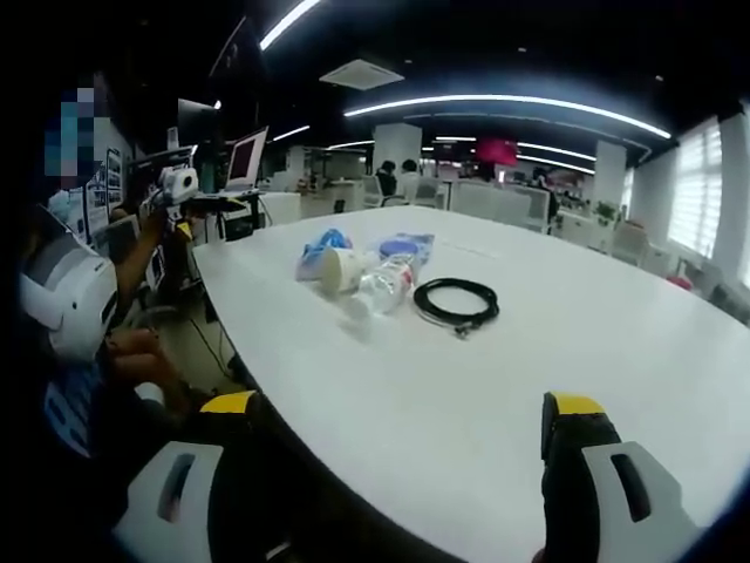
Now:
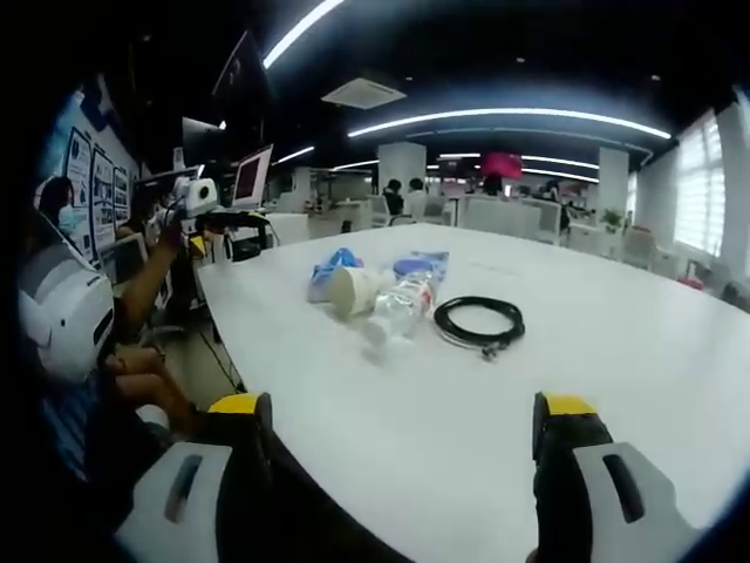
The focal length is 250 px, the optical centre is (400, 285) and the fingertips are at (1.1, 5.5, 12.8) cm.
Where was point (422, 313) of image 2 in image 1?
[402, 292]
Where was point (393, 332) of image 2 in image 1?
[374, 309]
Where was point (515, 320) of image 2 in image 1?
[490, 302]
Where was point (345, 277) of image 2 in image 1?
[333, 257]
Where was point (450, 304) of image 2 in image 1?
[430, 285]
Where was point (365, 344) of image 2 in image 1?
[349, 320]
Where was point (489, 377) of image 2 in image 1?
[464, 354]
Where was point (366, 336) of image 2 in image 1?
[350, 313]
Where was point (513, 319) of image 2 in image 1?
[489, 301]
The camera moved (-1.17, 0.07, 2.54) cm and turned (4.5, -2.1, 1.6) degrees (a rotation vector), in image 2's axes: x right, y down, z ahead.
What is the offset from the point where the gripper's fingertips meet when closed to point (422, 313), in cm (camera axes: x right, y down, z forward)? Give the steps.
Match in image 1: (402, 292)
Lens distortion: small
Without the rotation = (402, 292) rotated by (-4.5, 2.1, -1.6) degrees = (412, 312)
Parallax in x = 412 - 422 = -10 px
Pixels from centre = 412 - 400 = 12 px
Depth = (focal length * move right - pixels from centre * move ahead) / parallax = (250 * (-1.17) - 12 * 2.54) / (-10) = (-292.5 - 30.48) / (-10) = -322.98 / (-10) = 32.3 cm
Right of the camera = (x - centre x) * depth / focal length = (422 - 400) * 32.3 / 250 = 2.8 cm
Down from the camera = (y - centre y) * depth / focal length = (313 - 285) * 32.3 / 250 = 3.6 cm
Offset = (right, down, depth) - fingertips = (2.8, 3.6, 32.3) - (1.1, 5.5, 12.8) = (1.7, -1.9, 19.5) cm
Would the fingertips close on that exact spot? no
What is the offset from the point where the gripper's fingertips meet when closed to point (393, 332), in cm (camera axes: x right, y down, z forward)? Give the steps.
Match in image 1: (374, 309)
Lens distortion: too large to triangulate
Estimated depth: about 27.2 cm
Right of the camera: about -0.9 cm
Down from the camera: about 5.2 cm
Offset = (right, down, depth) - fingertips = (-0.9, 5.2, 27.2) - (1.1, 5.5, 12.8) = (-2.0, -0.3, 14.4) cm
Would the fingertips close on that exact spot? no
